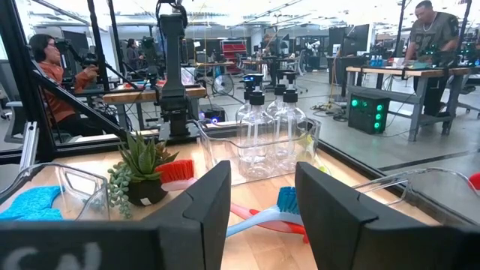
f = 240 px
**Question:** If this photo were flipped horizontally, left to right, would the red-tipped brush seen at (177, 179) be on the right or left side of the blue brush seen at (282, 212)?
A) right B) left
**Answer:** A

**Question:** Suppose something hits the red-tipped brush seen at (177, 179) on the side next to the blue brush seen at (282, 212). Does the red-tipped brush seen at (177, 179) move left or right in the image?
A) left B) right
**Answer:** A

